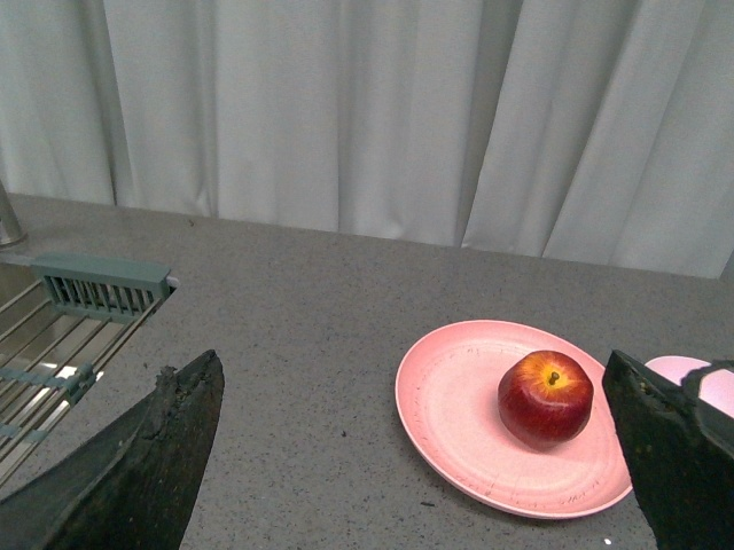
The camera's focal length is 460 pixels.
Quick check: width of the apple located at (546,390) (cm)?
8.4
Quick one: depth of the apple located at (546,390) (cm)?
38.1
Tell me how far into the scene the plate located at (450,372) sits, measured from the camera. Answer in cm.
48.7
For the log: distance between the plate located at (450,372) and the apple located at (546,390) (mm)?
123
